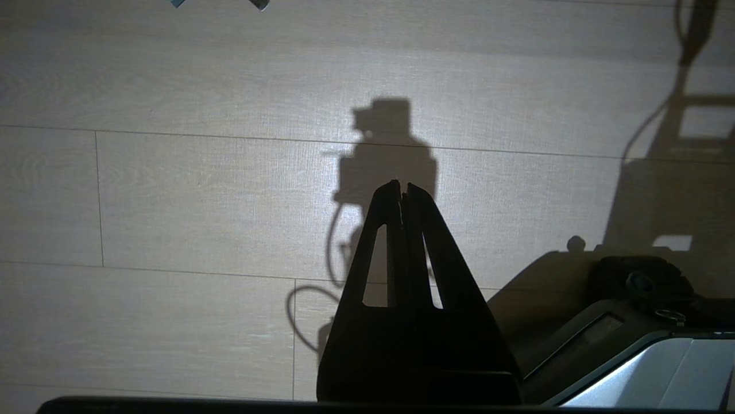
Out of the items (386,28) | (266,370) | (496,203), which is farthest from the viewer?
(266,370)

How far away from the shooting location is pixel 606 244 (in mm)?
531

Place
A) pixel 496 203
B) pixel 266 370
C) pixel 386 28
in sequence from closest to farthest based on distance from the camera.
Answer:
pixel 386 28, pixel 496 203, pixel 266 370

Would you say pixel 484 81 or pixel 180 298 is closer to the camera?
pixel 484 81

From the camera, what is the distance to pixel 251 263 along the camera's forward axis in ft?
1.787

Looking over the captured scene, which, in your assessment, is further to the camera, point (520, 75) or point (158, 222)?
point (158, 222)

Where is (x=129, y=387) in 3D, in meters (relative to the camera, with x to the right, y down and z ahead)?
(-0.374, 0.276, 0.584)

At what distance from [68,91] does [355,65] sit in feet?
1.300

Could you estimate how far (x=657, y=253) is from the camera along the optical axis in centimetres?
53.2

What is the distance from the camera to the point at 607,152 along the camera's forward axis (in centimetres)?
51.3

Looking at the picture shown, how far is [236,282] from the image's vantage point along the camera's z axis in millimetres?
550

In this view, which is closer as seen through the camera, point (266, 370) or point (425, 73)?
point (425, 73)

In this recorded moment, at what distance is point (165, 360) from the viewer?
57.4 cm

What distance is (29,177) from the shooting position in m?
0.535

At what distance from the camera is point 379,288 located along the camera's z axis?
0.545 m

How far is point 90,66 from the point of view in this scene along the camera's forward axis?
50.7cm

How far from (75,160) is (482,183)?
57.4 centimetres

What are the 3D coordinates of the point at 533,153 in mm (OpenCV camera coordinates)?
(226, -79, 515)

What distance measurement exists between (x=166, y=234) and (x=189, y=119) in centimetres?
16.8

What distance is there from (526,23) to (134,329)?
708 mm

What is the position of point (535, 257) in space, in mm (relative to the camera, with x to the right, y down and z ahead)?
(238, 66, 536)

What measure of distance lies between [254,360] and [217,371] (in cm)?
6.0

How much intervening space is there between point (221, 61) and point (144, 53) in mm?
104
